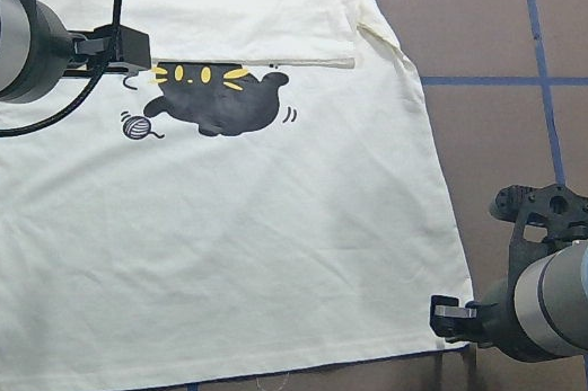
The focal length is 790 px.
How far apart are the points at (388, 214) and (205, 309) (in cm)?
22.1
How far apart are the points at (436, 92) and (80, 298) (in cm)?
45.4
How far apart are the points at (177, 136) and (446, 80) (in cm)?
31.4
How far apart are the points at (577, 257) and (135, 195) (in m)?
0.464
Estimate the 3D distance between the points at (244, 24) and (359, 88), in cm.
15.3
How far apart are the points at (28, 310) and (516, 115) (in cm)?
57.5
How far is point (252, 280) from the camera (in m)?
0.817
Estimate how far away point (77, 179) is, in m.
0.854
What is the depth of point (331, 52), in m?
0.901
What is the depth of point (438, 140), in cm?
87.5
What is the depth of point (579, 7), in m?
0.938
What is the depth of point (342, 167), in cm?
86.0
